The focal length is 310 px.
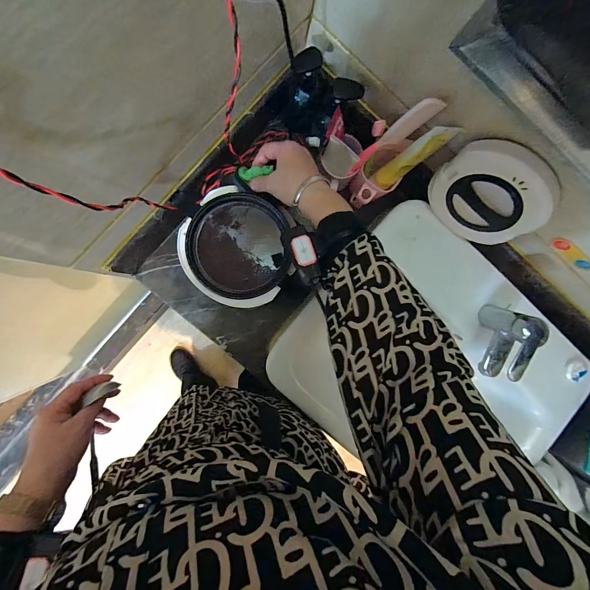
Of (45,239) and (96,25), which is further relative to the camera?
(45,239)

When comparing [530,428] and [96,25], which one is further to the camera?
[530,428]

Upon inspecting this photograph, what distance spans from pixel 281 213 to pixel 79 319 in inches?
52.84

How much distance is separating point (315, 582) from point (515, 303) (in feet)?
1.955

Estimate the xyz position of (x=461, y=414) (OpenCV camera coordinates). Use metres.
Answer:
(0.122, 0.088, 0.230)

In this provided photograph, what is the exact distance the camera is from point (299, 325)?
0.578 m

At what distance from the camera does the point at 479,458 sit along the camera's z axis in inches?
7.78

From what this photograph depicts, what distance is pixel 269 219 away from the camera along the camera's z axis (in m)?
0.465

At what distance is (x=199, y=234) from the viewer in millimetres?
457

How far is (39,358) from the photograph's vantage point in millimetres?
1409

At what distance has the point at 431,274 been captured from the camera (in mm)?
578

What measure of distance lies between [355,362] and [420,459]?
0.096 metres

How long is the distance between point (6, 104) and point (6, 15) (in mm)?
56

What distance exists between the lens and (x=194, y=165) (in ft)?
1.735

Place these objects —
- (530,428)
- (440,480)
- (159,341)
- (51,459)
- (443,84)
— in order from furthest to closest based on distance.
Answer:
(159,341) > (530,428) > (443,84) > (51,459) > (440,480)

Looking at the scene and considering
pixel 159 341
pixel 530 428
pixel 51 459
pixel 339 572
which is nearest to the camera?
pixel 339 572

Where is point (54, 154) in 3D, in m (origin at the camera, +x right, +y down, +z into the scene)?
(-0.221, -0.129, 0.287)

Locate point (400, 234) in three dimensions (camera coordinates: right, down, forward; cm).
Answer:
(19.5, -11.2, 57.9)

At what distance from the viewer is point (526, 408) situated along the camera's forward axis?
2.055 ft

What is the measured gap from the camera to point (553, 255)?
1.795 ft

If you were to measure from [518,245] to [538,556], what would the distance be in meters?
0.566

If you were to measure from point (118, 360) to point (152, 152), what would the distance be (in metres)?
1.037
